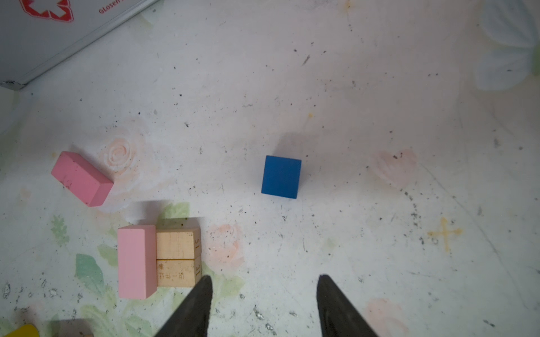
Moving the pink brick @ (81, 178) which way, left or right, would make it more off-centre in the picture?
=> left
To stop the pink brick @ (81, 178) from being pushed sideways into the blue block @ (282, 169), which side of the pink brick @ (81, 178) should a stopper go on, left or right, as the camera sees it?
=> right
